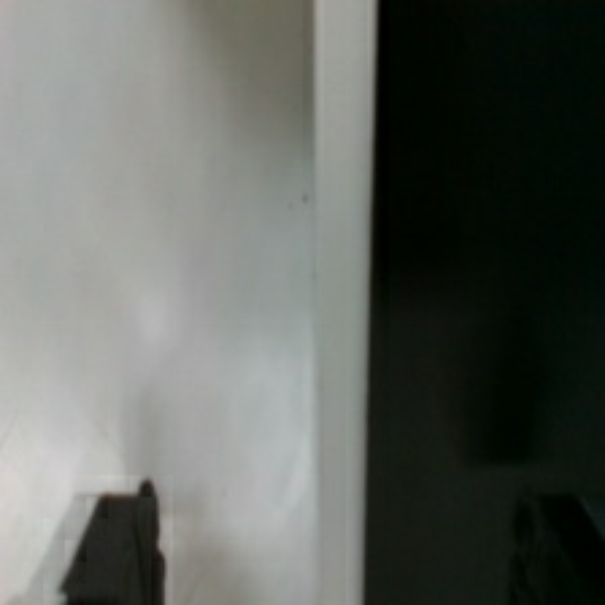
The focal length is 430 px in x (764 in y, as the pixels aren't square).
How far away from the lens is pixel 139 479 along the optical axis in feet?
0.318

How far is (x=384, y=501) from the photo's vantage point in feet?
0.286

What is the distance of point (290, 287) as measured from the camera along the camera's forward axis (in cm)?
8.8

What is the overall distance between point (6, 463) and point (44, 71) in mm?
50

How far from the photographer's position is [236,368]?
0.092 m

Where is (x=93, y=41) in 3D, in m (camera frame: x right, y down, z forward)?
(-0.039, -0.026, 0.079)

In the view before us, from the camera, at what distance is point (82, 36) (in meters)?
0.078

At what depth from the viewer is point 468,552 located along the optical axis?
89 mm

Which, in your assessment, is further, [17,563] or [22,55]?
[17,563]

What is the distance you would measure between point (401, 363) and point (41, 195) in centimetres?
7.2

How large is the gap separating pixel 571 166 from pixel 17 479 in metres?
0.123

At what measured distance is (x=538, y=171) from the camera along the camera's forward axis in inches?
3.31

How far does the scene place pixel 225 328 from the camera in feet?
0.295

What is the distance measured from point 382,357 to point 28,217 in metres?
0.071

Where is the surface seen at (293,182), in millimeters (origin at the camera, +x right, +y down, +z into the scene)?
(-3, -13, 83)

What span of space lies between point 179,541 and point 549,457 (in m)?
0.081

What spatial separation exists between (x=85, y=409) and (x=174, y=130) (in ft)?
0.134

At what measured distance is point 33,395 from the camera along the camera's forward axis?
0.302 ft

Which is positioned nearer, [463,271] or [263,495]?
[463,271]

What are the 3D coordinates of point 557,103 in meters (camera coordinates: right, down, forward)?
(0.048, -0.021, 0.081)
